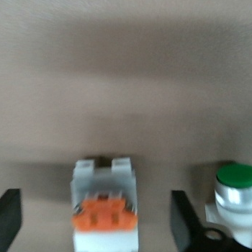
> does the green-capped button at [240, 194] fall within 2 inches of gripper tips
No
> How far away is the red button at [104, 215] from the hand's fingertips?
1.1 centimetres from the fingertips.
